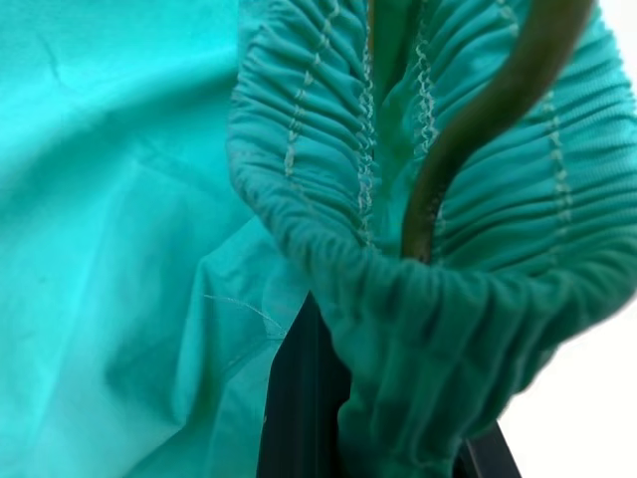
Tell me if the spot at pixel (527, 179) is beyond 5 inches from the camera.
No.
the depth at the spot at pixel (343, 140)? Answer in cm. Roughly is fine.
8 centimeters.
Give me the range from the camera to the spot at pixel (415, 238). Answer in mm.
Approximately 71 millimeters.
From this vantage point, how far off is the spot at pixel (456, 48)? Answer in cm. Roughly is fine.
I'd estimate 7 centimeters.
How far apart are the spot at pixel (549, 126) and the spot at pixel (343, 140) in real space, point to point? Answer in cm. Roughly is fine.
4 centimeters
